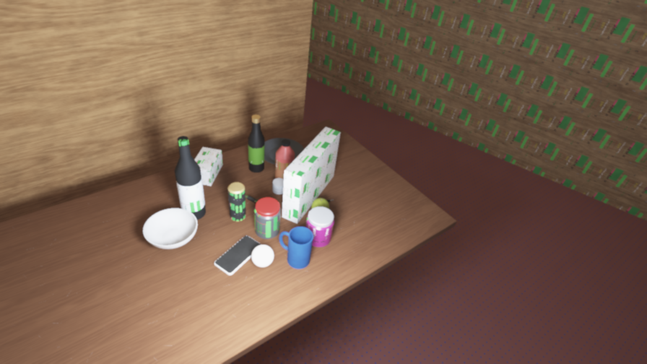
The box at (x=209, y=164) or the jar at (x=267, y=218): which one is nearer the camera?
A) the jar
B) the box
A

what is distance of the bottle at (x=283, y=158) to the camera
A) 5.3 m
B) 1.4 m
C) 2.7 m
B

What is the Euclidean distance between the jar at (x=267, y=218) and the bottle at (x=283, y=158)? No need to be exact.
0.3 m

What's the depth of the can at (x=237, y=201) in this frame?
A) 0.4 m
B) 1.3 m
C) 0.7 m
B

